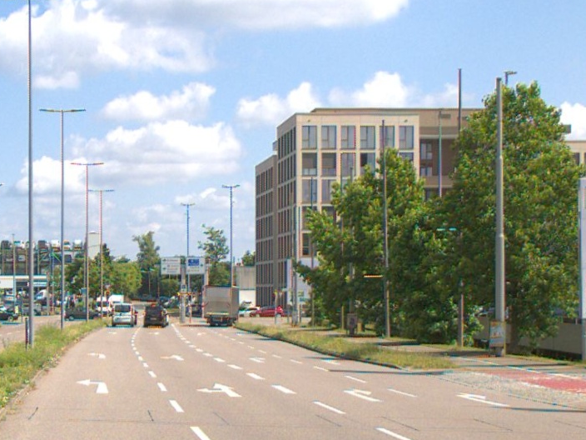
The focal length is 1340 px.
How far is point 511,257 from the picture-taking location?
51691 millimetres

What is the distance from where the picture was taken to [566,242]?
52.6 meters

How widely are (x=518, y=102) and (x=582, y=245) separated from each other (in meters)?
11.2

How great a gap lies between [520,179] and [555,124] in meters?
3.40

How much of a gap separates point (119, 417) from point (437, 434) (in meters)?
4.94

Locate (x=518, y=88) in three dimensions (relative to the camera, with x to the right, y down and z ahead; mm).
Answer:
(8648, -4764, 53837)

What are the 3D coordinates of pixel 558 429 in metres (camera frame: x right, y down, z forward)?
(4.00, 3.04, 20.80)

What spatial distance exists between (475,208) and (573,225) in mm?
3985

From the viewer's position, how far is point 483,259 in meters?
55.3

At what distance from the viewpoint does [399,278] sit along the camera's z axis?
6683 centimetres

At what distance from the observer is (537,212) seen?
2045 inches

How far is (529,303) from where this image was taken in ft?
175

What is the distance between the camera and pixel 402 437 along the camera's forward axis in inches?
723

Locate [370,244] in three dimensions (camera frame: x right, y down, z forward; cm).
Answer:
(436, 137, 7788)

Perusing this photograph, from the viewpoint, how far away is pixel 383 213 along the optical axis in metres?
78.0

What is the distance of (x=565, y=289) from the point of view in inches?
2116
